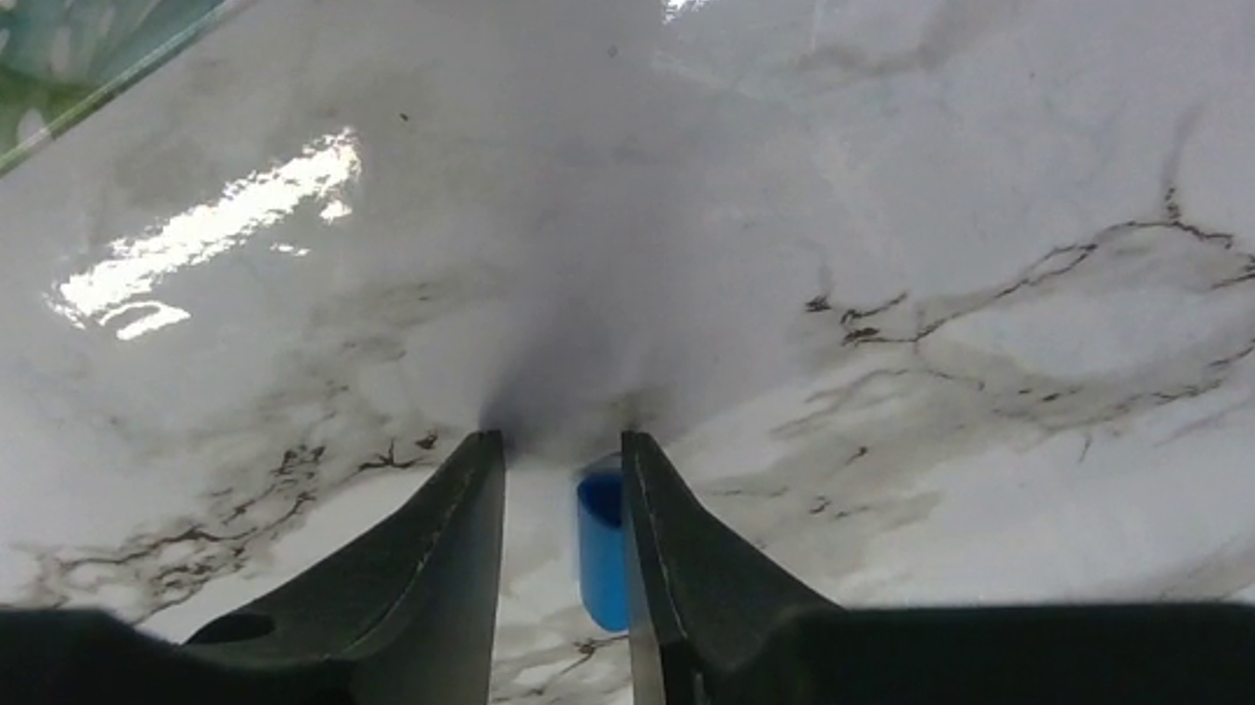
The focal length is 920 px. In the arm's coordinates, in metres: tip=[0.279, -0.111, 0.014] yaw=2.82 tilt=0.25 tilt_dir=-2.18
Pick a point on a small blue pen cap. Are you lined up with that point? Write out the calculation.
Small blue pen cap: pixel (599, 492)
Spot straight below the gripper: (559, 440)
Offset right in the picture ≈ 0.006 m
Offset up in the picture ≈ -0.009 m
Picture right, in the arm's axes = (cos(yaw), sin(yaw)) = (cos(2.82), sin(2.82)) = (-0.949, 0.316)
Picture up, in the arm's axes = (-sin(yaw), cos(yaw)) = (-0.316, -0.949)
Move = offset right × picture right + offset up × picture up = 0.006 × (-0.949, 0.316) + (-0.009) × (-0.316, -0.949) = (-0.003, 0.010) m
New position = tip + move = (0.279, -0.111) + (-0.003, 0.010) = (0.276, -0.101) m
Length of the move = √((-0.003)² + 0.010²) = 0.010 m
Lined up (within 0.02 m)? 0.010 < 0.02, so yes
